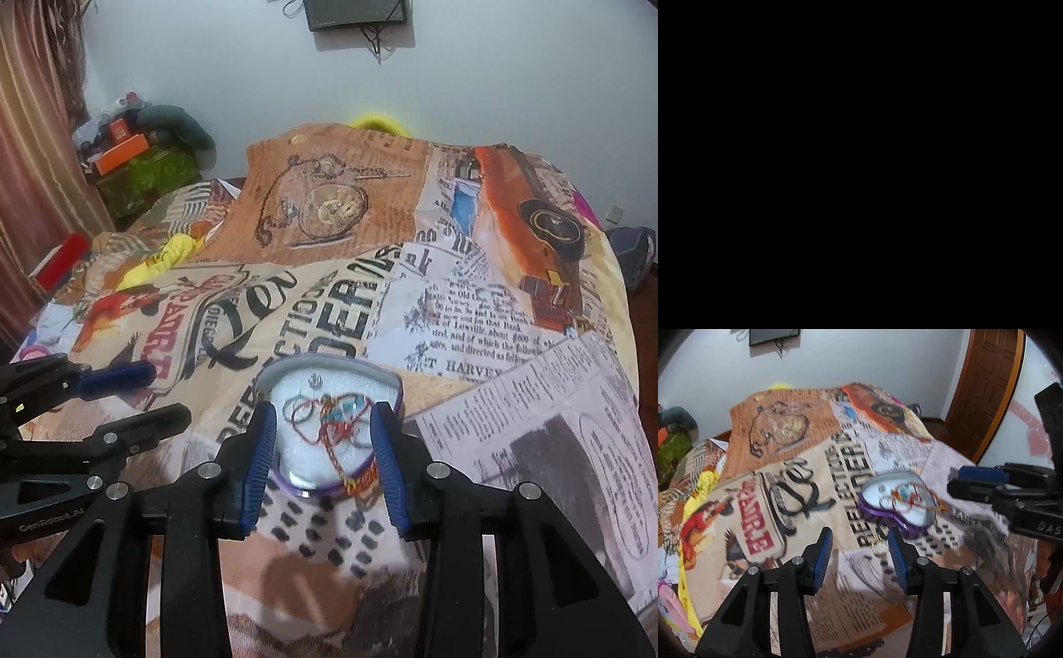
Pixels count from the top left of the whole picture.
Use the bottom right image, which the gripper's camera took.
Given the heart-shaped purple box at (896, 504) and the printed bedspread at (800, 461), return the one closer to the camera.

the heart-shaped purple box

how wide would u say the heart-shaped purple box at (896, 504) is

9.9 cm

